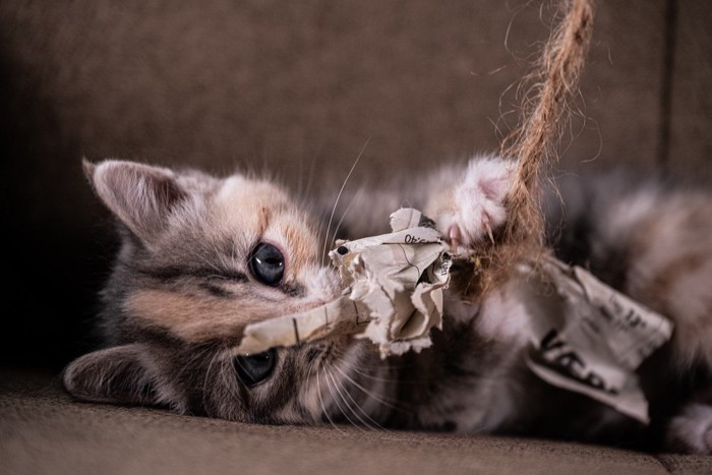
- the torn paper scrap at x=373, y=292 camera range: 9.6 in
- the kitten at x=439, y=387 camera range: 12.9 in
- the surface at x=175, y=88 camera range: 16.1 in
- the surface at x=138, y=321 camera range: 11.8 in
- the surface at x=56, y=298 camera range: 15.3 in
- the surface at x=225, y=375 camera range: 11.4 in
